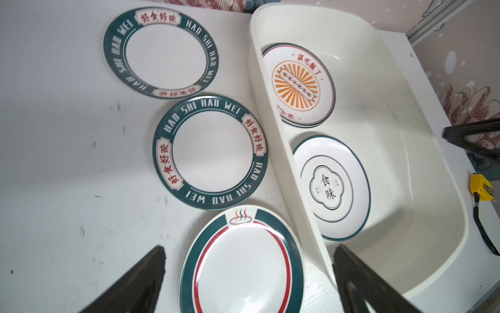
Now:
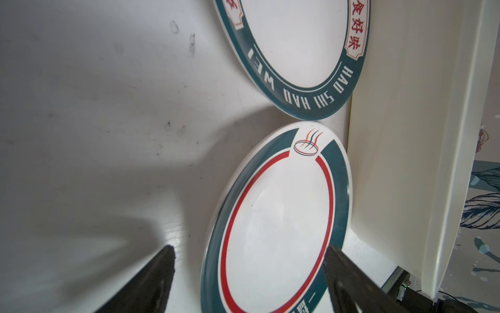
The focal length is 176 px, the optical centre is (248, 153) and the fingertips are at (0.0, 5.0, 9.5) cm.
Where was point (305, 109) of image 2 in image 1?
[228, 201]
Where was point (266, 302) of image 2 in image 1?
out of view
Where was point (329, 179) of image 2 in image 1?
[269, 230]
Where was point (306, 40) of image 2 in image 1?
[223, 166]
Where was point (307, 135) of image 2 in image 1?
[235, 214]
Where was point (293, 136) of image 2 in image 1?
[225, 218]
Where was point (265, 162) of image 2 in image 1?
[208, 241]
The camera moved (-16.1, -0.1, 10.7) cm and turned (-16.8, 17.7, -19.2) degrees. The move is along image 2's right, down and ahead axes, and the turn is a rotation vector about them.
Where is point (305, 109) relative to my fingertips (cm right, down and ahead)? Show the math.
Same point in image 1: (228, 201)
Lens distortion: small
Corrected for the turn = (228, 201) rotated by (16.8, -17.7, 19.2) degrees = (164, 131)
Disparity in x = 164 - 305 = -141 px
Pixels from centre = 164 - 248 = -84 px
Depth = (focal length · move right - pixels from centre · move ahead) / disparity = (176 · (-16.1) - (-84) · 10.7) / (-141) = (-2833.6 - (-898.8)) / (-141) = -1934.8 / (-141) = 13.7 cm
Right of the camera ≈ 4.4 cm
Down from the camera ≈ -3.2 cm
Offset = (right, down, depth) - fingertips = (4.4, -3.2, 13.7) - (0.0, 5.0, 9.5) = (4.4, -8.2, 4.2) cm
Would the fingertips close on that exact spot? no
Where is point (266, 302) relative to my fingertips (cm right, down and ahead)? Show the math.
Same point in image 1: out of view, so can't triangulate
Depth ≈ 15.1 cm
Right of the camera ≈ 1.5 cm
Down from the camera ≈ 12.1 cm
Offset = (right, down, depth) - fingertips = (1.5, 12.1, 15.1) - (0.0, 5.0, 9.5) = (1.5, 7.1, 5.6) cm
Would the fingertips close on that exact spot? no
